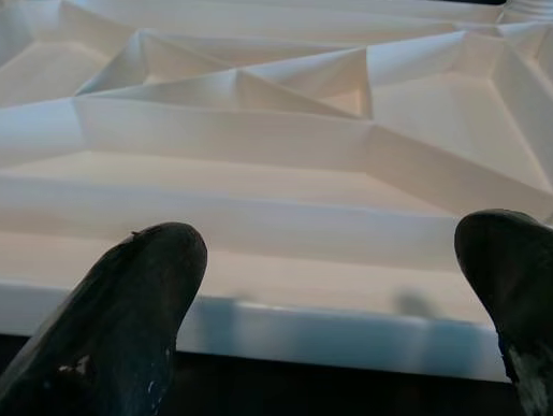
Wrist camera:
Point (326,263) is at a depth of 17 centimeters.
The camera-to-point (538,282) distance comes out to 7 centimeters.
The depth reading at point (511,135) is 26 centimeters.
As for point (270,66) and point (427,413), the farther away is point (270,66).
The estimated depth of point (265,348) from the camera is 15 centimeters.
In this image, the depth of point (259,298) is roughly 16 centimeters.
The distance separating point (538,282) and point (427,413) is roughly 10 centimeters.
